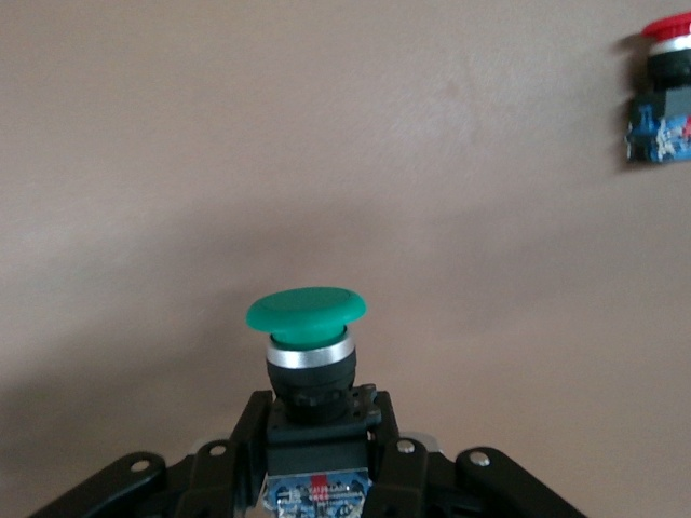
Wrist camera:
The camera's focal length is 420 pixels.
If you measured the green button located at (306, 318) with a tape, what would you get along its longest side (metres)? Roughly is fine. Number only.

0.04

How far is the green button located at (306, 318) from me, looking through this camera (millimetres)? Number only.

126

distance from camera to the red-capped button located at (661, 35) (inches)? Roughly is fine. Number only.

9

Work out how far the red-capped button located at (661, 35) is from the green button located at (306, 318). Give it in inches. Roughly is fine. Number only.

10

